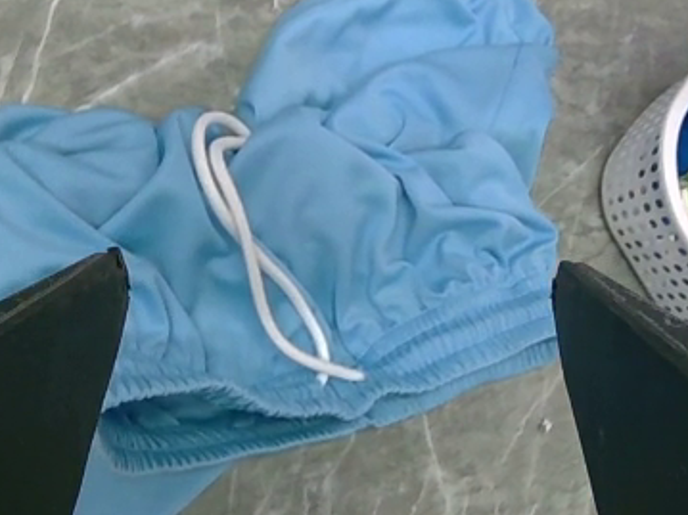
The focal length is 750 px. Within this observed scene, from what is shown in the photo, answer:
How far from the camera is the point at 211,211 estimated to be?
1.163 ft

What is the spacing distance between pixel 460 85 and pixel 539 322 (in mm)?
150

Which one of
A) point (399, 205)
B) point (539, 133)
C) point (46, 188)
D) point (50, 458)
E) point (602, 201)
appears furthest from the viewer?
point (602, 201)

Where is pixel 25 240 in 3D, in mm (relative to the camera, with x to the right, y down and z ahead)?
(-131, -7, 313)

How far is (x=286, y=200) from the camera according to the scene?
37.6 cm

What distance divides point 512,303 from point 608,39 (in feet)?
0.87

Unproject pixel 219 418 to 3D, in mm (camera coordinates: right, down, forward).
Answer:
(-57, 73, 353)

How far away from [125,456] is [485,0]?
37.1 cm

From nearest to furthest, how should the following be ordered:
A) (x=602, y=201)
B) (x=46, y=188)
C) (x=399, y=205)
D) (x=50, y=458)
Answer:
(x=50, y=458), (x=46, y=188), (x=399, y=205), (x=602, y=201)

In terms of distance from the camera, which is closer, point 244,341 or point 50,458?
point 50,458

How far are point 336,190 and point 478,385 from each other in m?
0.17

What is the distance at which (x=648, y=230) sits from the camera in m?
0.49

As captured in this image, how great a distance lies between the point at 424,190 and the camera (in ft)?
1.36

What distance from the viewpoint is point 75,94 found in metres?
0.39

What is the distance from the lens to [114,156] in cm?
34.2

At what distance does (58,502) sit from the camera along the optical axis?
0.408 ft

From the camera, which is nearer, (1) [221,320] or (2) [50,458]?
(2) [50,458]

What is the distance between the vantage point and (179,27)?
41.6cm

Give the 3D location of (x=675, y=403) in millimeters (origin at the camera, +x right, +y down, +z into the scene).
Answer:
(40, 18, 92)

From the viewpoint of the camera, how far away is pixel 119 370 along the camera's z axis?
1.017ft

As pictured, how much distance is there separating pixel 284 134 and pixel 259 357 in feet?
0.37

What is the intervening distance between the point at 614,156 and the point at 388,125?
19.5 centimetres

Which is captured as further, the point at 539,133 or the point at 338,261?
the point at 539,133
